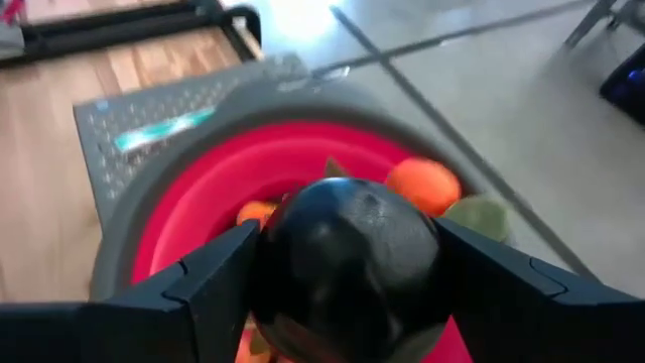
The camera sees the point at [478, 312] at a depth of 8 cm.
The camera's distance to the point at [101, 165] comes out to 25 cm.
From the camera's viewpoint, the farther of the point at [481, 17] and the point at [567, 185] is the point at [481, 17].
